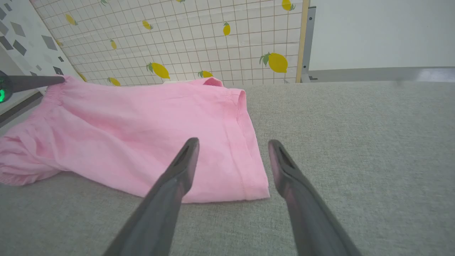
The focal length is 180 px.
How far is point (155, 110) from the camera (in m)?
0.22
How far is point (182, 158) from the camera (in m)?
0.09
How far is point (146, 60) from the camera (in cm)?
90.3
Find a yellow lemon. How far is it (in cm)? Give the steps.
Pixel: (152, 67)
Edge pixels: (148, 64), (168, 75)
Size in the image = √((168 − 148)² + (75 − 64)²) = 23 px
Real size ≈ 12.0 cm
Distance = focal length × real size ÷ size in the image = 180 × 12.0 ÷ 23 = 93.9 cm
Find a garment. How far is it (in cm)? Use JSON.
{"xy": [108, 132], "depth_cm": 21.2}
